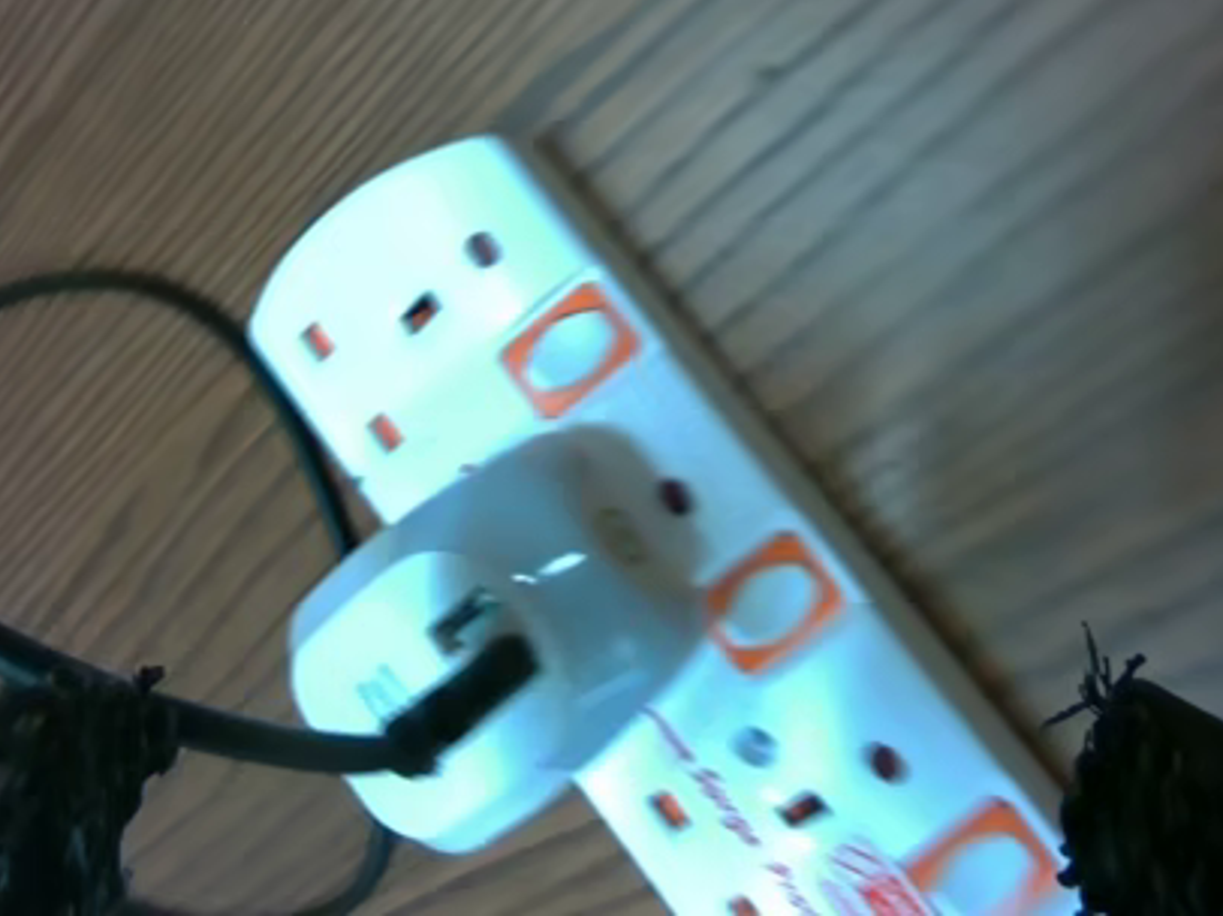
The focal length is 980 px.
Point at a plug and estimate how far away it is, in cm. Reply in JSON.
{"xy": [513, 558], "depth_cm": 13.9}
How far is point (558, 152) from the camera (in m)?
0.19
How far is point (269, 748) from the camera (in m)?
0.11
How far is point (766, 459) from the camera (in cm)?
17.0
